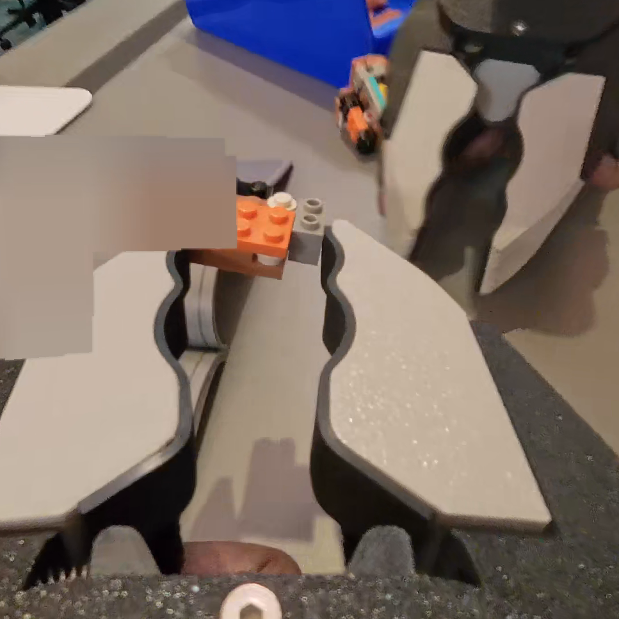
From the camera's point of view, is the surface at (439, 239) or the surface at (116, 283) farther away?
The surface at (439, 239).
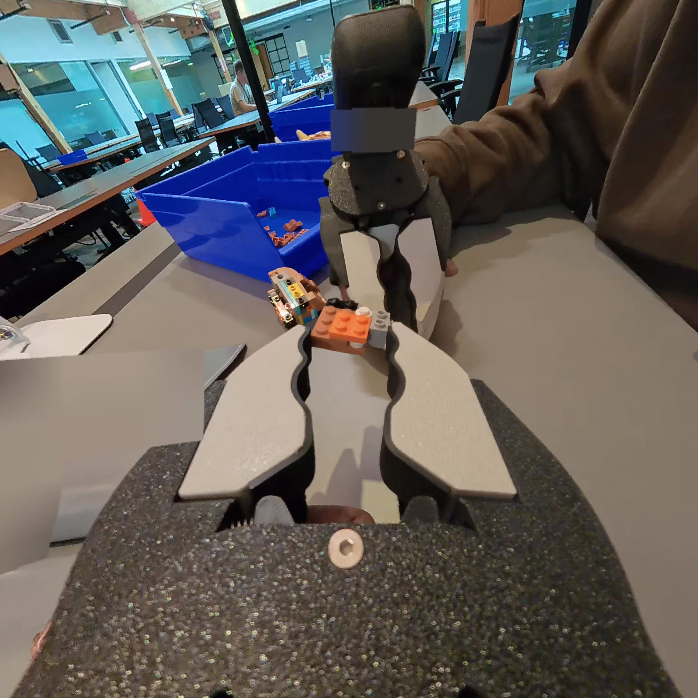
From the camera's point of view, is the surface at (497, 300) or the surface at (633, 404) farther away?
The surface at (497, 300).
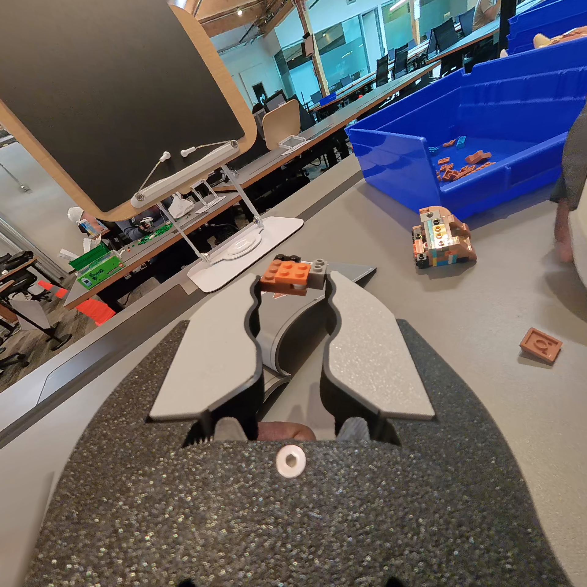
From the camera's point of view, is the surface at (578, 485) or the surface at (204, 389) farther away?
The surface at (578, 485).
